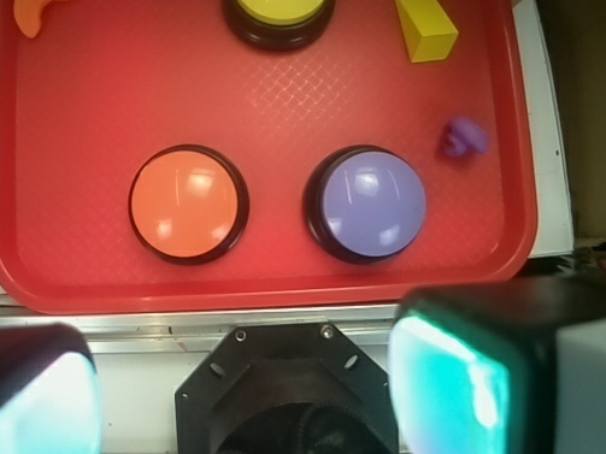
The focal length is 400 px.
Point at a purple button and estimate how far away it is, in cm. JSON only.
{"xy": [371, 202], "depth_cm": 27.4}
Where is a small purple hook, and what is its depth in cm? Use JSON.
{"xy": [463, 139], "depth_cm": 29.2}
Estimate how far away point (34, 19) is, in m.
0.320
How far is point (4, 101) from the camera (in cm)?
31.3
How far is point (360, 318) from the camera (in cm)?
30.1
